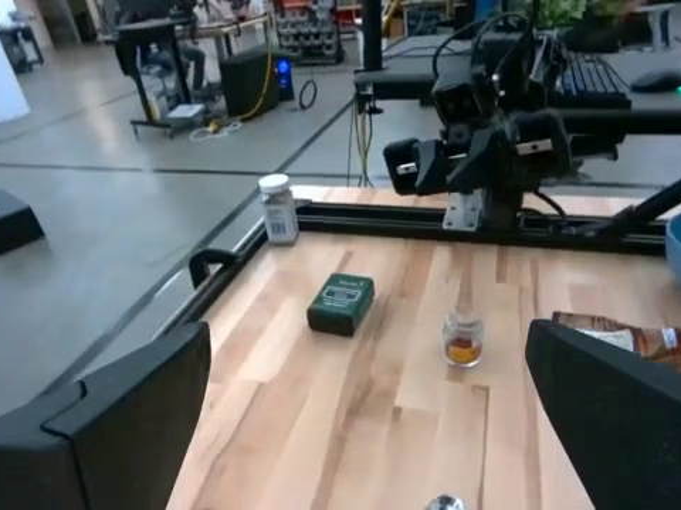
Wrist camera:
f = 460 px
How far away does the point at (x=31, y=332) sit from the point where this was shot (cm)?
203.5 cm from the camera.
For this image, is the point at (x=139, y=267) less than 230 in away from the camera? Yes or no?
yes
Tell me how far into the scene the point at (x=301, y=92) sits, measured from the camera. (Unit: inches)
198.5 in.
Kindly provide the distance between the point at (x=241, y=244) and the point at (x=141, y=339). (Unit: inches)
Roughly 56.5 in.
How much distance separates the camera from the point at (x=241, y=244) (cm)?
72.1 cm.
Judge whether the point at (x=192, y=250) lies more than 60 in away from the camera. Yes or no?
yes
